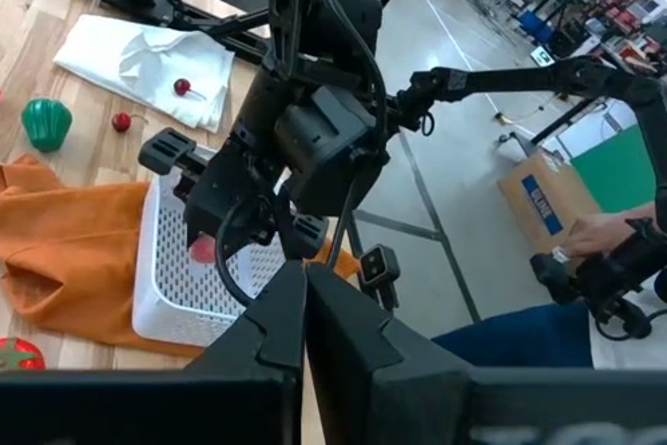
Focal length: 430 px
I need to know which of the white basket at x=186, y=309 and the tomato at x=6, y=353 is closer to the gripper fingertips.
(a) the white basket (b) the tomato
(a) the white basket
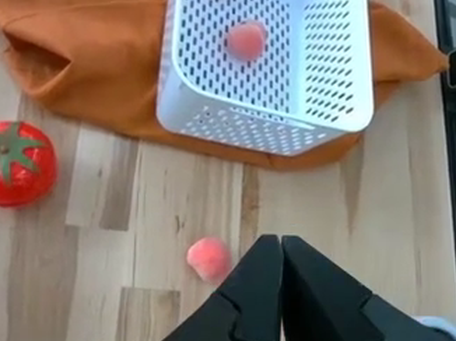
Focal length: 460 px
I need to know which of the tomato at x=9, y=155 and the white basket at x=309, y=77 is closer to the gripper fingertips.
(a) the tomato (b) the white basket
(a) the tomato
